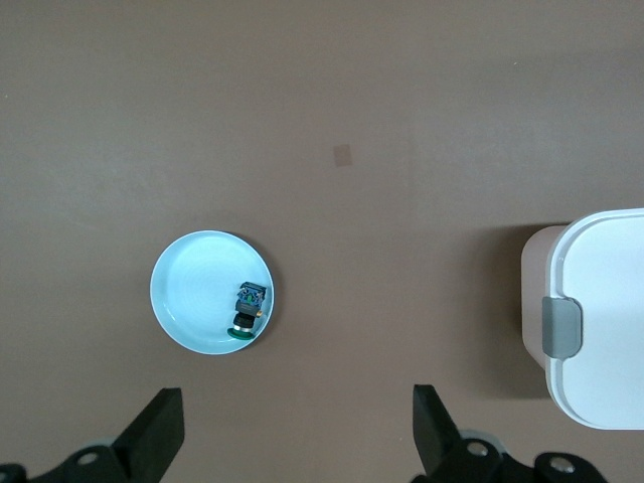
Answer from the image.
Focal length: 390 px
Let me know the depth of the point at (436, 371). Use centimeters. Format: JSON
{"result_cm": 57.6}
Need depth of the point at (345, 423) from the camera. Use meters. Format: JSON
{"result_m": 0.594}
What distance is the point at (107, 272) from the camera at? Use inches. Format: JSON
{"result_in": 23.5}
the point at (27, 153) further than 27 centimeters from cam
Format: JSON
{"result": true}
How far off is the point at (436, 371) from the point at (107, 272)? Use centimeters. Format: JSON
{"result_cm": 52.1}
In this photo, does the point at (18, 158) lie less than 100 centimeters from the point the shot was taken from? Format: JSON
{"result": true}
